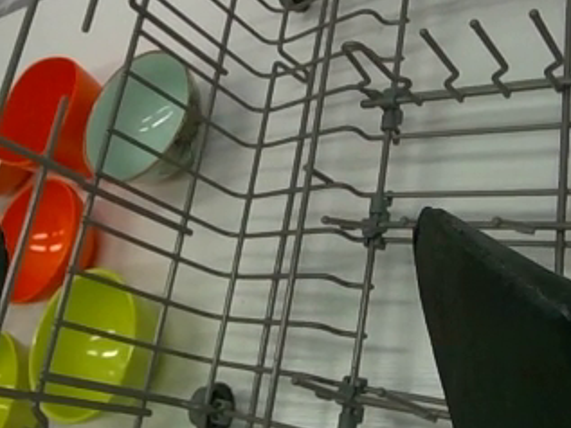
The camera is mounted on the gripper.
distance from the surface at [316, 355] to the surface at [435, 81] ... 19.7 cm
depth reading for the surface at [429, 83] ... 48.5 cm
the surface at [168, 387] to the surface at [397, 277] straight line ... 19.2 cm
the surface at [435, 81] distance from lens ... 48.3 cm
